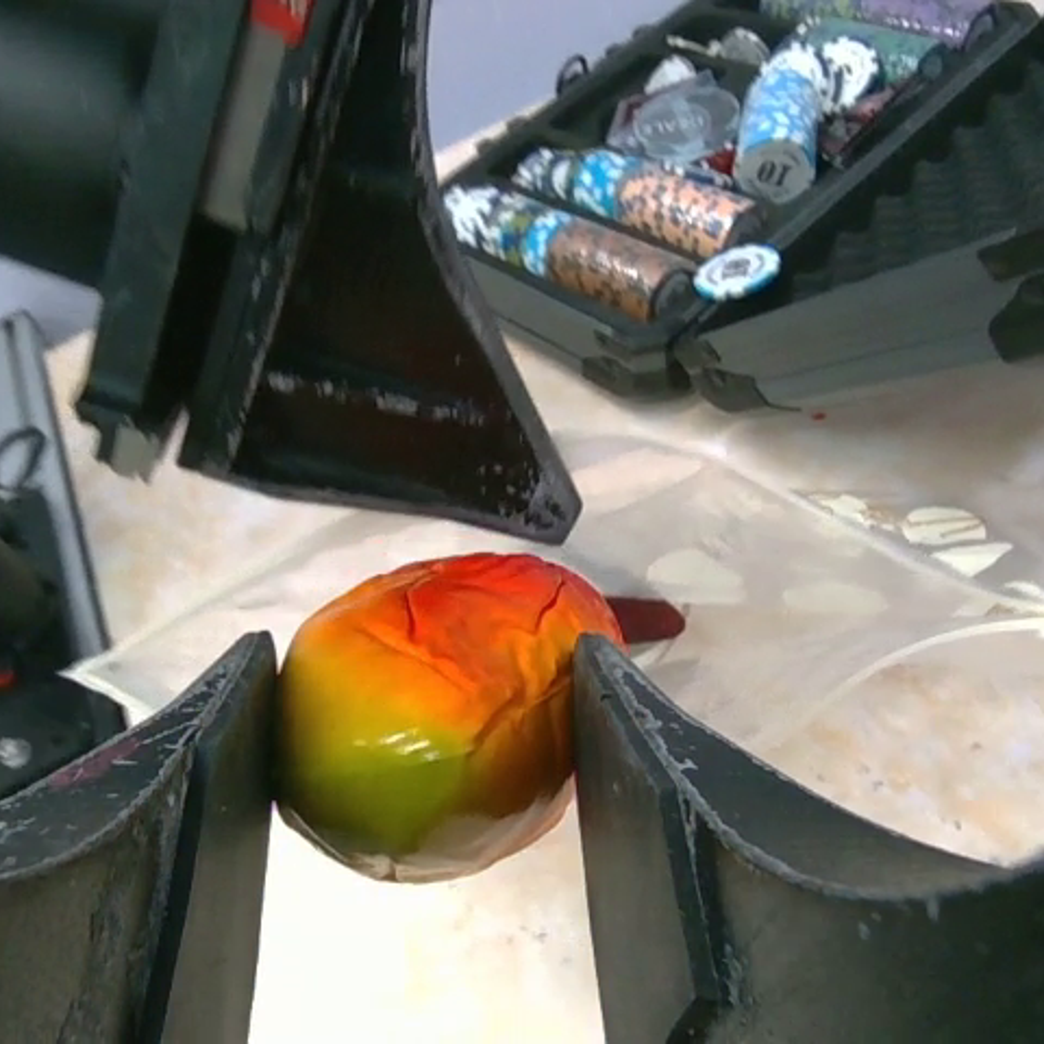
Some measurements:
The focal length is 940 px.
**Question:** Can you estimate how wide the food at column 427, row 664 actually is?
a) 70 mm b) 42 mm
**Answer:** b

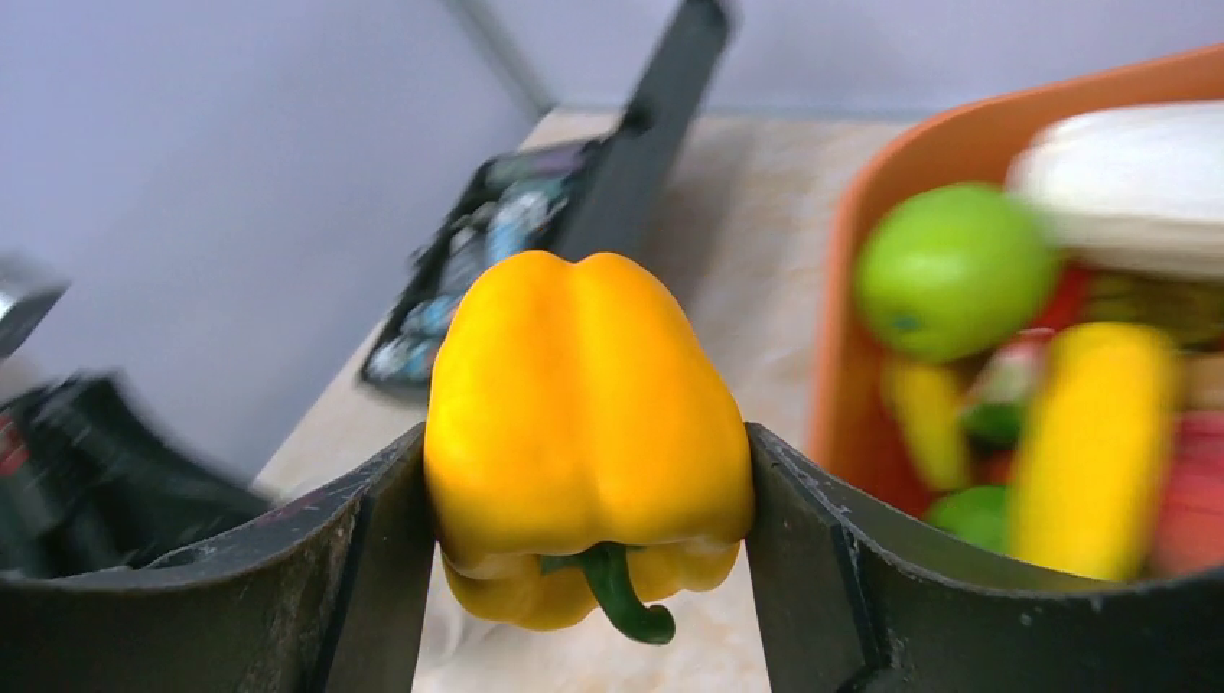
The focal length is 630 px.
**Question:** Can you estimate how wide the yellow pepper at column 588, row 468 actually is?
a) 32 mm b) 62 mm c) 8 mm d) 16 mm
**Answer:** b

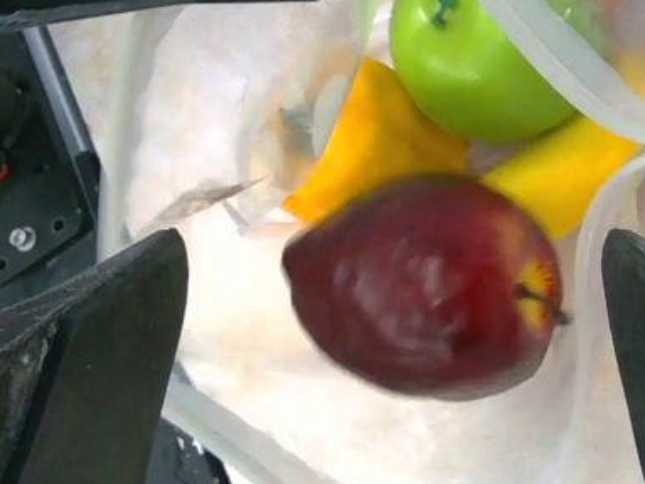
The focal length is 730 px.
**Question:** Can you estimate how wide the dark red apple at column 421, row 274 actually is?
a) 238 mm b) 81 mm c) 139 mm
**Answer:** b

